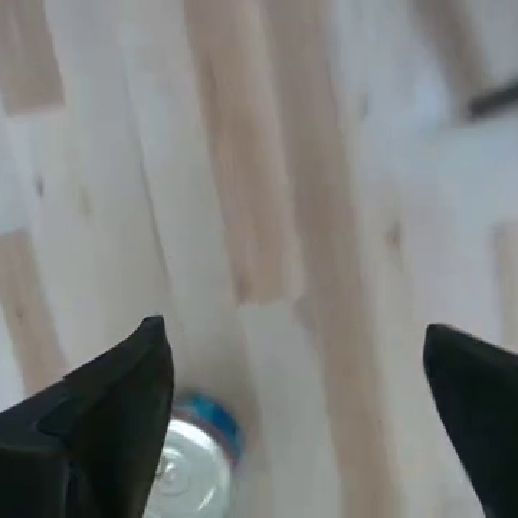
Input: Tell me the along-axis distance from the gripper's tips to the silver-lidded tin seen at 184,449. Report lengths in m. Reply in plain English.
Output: Projected onto the approach axis, the distance from the fingertips to the silver-lidded tin seen at 184,449 comes to 0.129 m.
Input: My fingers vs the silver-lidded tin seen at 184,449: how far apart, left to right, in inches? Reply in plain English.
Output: The off-center distance of the silver-lidded tin seen at 184,449 from the gripper centerline is 2.3 in left.
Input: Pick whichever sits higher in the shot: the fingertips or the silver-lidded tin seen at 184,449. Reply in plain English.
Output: The fingertips are higher in the shot.
